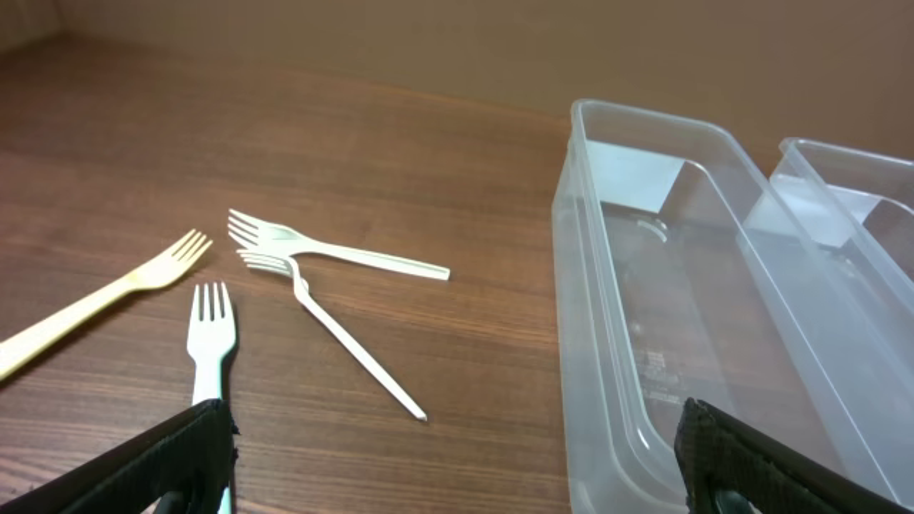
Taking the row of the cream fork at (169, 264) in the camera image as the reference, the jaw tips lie below it.
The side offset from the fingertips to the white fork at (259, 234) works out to 14.8 centimetres left.
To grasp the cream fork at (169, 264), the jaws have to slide left.
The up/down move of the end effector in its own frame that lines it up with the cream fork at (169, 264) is 6.7 centimetres down.
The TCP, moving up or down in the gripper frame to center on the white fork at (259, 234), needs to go 6.4 centimetres down.
